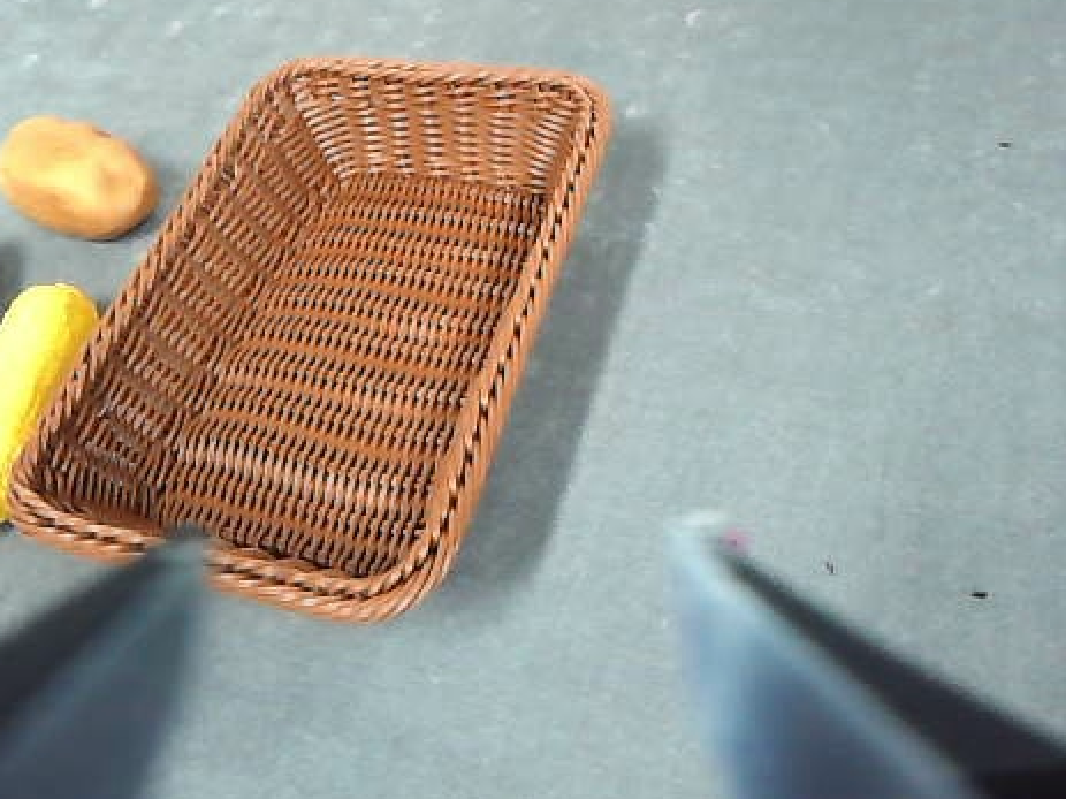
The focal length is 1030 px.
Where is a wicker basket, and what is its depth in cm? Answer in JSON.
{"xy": [295, 381], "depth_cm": 48.1}
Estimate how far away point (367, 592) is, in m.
0.359
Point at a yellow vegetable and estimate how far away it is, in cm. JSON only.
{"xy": [51, 318], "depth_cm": 49.6}
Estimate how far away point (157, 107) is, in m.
0.638
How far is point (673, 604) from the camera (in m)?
0.402
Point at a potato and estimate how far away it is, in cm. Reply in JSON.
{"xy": [65, 173], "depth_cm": 53.9}
